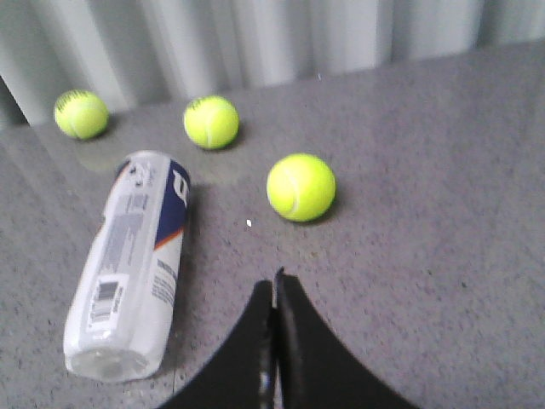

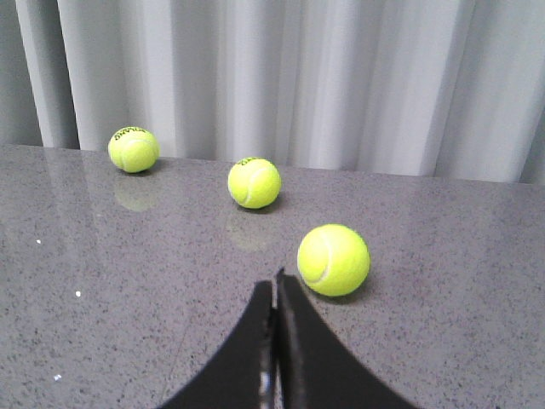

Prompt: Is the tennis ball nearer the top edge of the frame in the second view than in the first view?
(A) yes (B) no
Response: B

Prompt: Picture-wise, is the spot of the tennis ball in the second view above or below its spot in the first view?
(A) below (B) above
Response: A

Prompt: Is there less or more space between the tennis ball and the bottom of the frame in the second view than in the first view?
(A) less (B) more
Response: A

